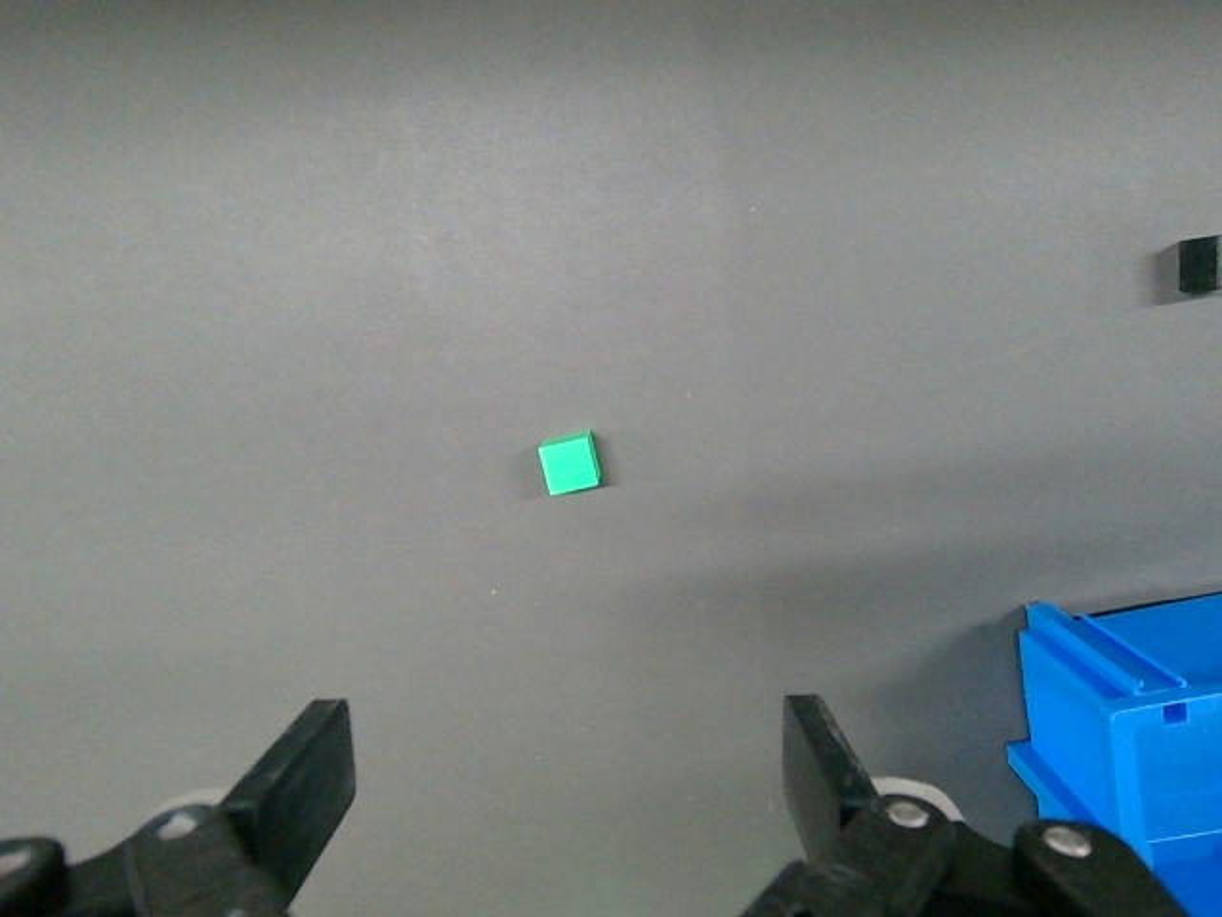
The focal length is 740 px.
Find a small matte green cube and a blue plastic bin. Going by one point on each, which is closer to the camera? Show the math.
Small matte green cube: pixel (569, 459), depth ≈ 52.2 cm
Blue plastic bin: pixel (1121, 755), depth ≈ 44.0 cm
Compare the depths: 44.0 < 52.2
Closer to the camera: blue plastic bin
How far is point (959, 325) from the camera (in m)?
0.521
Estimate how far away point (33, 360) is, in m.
0.545
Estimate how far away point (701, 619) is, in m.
0.569
